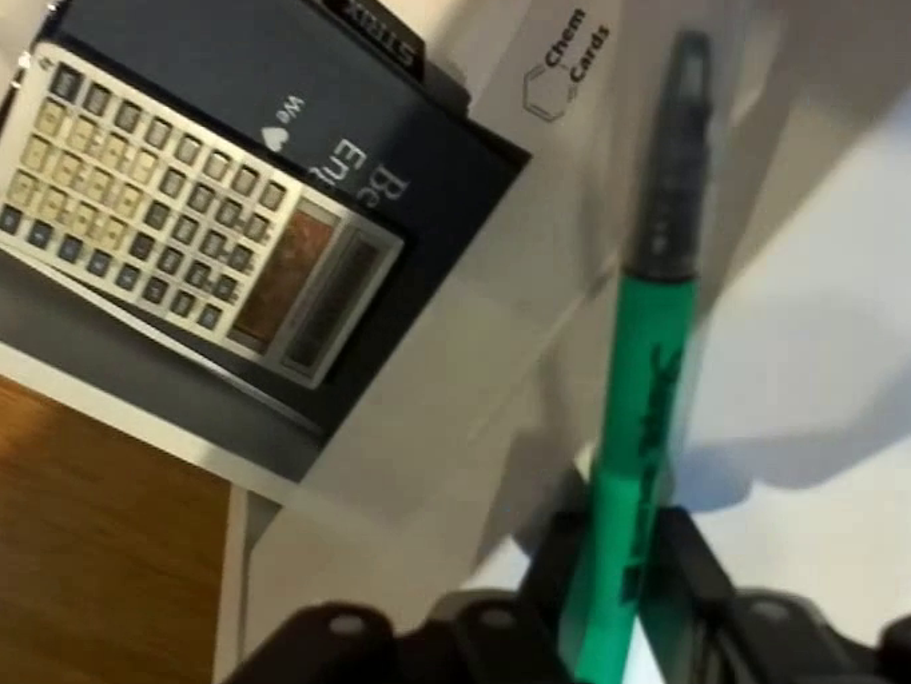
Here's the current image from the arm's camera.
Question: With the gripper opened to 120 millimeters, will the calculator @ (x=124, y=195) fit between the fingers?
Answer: Yes.

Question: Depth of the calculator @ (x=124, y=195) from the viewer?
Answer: The depth is 336 millimeters.

